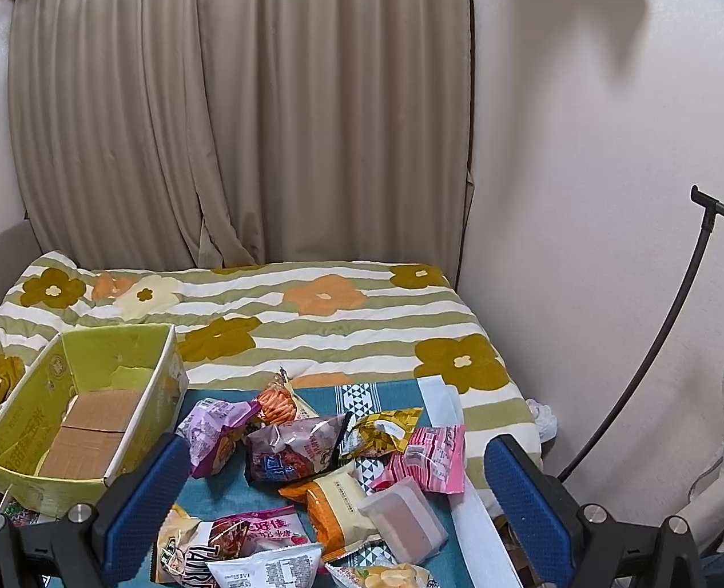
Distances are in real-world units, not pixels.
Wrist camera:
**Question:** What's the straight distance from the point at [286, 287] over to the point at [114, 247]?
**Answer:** Estimated: 98 cm.

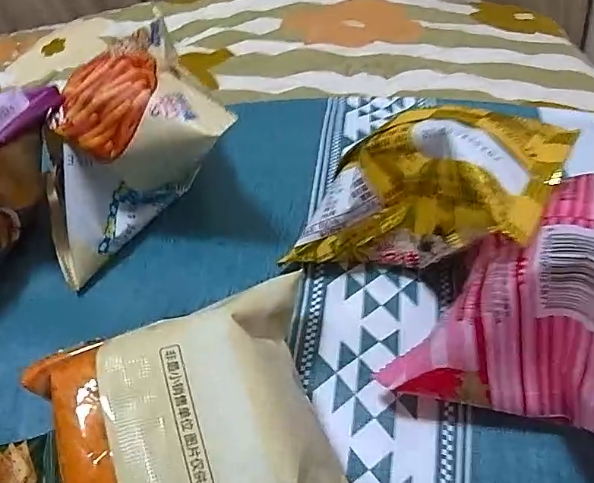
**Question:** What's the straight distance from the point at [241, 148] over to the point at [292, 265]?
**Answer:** Estimated: 10 cm.

